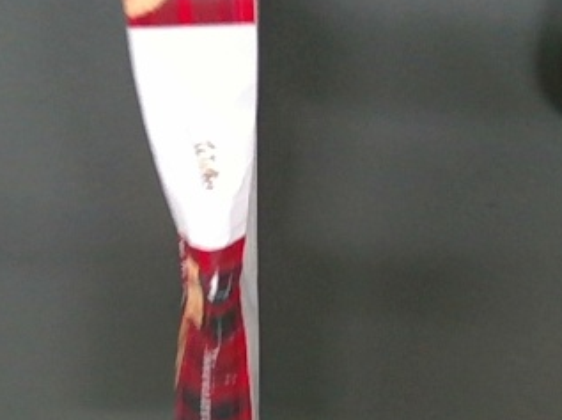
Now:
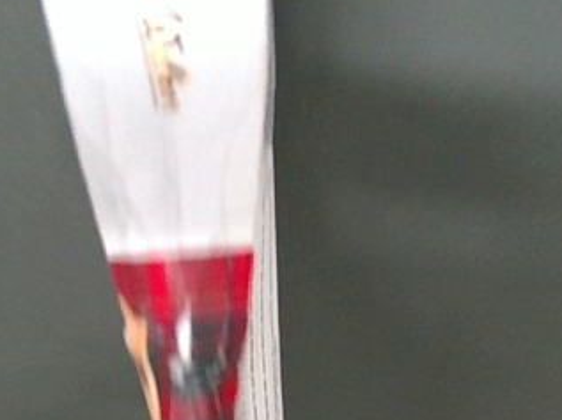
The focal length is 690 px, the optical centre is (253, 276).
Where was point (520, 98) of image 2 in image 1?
[411, 26]
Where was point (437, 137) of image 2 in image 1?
[352, 56]
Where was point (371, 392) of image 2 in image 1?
[314, 253]
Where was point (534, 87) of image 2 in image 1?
[421, 17]
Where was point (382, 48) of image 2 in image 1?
out of view
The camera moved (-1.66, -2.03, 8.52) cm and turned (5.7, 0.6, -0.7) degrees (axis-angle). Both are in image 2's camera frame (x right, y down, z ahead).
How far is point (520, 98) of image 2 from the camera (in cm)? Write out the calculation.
Match in image 1: (411, 26)
Lens distortion: small
With the camera's turn undone = (411, 26) rotated by (-5.7, -0.6, 0.7) degrees = (401, 103)
Parallax in x = 401 − 520 = -119 px
Pixels from centre = 401 − 253 = 148 px
Depth = (focal length × move right − pixels from centre × move ahead) / parallax = (690 × (-1.66) − 148 × 8.52) / (-119) = (-1145.4 − 1260.96) / (-119) = -2406.36 / (-119) = 20.2 cm
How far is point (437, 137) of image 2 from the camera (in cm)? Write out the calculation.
Match in image 1: (352, 56)
Lens distortion: small
With the camera's turn undone = (352, 56) rotated by (-5.7, -0.6, 0.7) degrees = (344, 131)
Parallax in x = 344 − 437 = -93 px
Pixels from centre = 344 − 253 = 91 px
Depth = (focal length × move right − pixels from centre × move ahead) / parallax = (690 × (-1.66) − 91 × 8.52) / (-93) = (-1145.4 − 775.32) / (-93) = -1920.72 / (-93) = 20.7 cm
